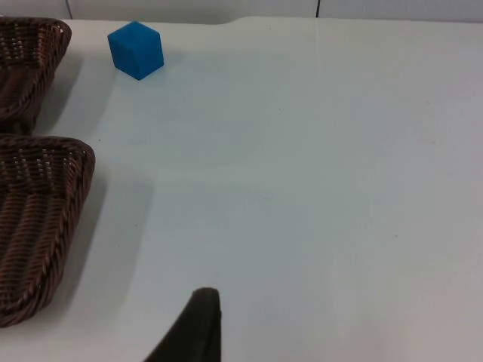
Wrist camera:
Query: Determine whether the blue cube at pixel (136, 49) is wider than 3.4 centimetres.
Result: Yes.
